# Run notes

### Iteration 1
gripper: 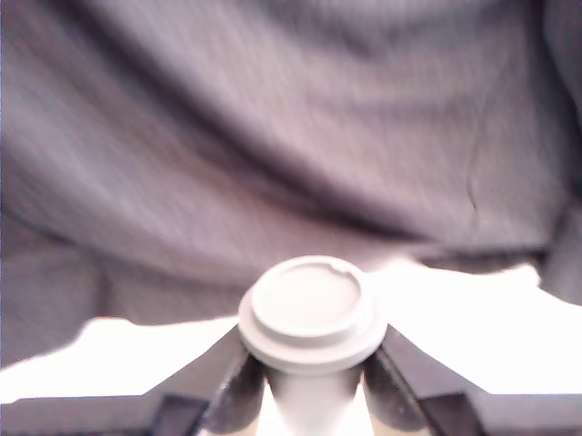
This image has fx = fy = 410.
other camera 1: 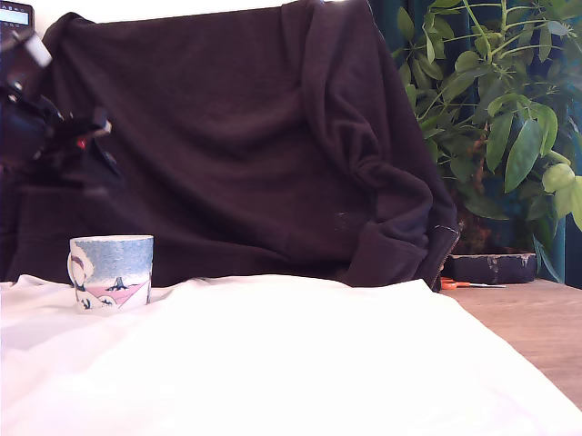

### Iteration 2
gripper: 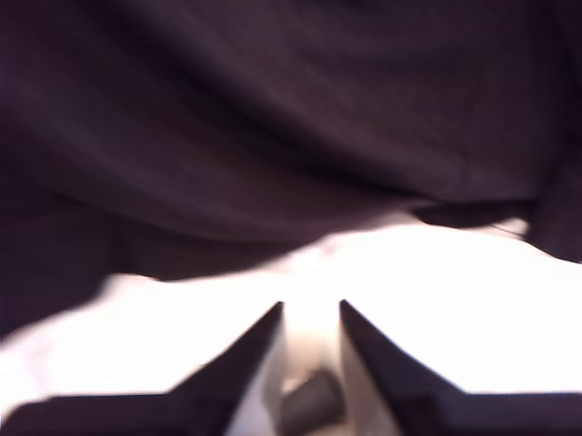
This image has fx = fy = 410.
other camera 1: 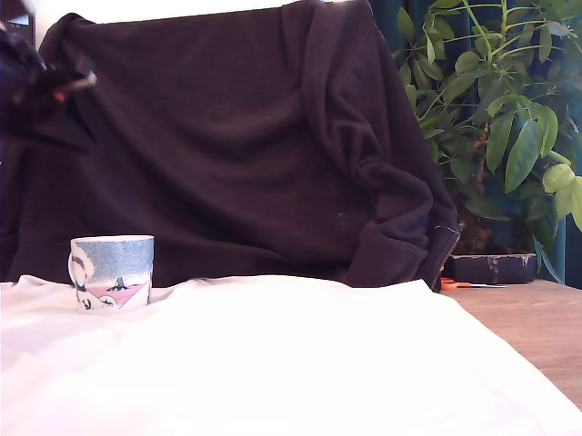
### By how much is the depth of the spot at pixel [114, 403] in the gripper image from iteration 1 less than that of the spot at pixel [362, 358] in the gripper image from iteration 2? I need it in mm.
35 millimetres.

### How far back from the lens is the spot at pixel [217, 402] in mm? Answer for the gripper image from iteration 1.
79 millimetres.

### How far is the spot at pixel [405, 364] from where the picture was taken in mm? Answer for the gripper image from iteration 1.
89 millimetres.

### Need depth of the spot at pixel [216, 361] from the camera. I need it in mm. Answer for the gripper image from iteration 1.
92 millimetres.

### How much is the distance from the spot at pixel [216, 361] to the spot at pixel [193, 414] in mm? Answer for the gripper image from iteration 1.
24 millimetres.

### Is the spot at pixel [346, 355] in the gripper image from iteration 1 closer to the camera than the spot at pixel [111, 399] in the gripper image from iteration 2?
Nope.

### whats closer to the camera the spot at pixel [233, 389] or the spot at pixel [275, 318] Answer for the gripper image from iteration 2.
The spot at pixel [233, 389].

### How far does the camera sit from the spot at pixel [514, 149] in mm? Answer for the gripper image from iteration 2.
254 millimetres.

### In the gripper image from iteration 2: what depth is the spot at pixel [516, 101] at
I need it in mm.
240 millimetres.

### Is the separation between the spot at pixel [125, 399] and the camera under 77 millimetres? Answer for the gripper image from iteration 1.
Yep.

